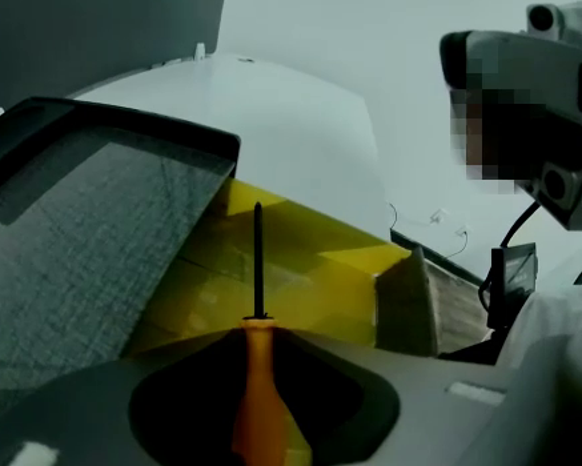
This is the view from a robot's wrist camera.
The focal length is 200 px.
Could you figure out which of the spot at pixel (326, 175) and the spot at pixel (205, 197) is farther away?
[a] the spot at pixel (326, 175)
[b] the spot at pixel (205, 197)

[a] the spot at pixel (326, 175)

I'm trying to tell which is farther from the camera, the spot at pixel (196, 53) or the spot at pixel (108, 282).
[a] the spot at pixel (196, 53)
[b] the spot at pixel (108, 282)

[a] the spot at pixel (196, 53)

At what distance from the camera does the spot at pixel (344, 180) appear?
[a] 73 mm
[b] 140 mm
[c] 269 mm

[c] 269 mm

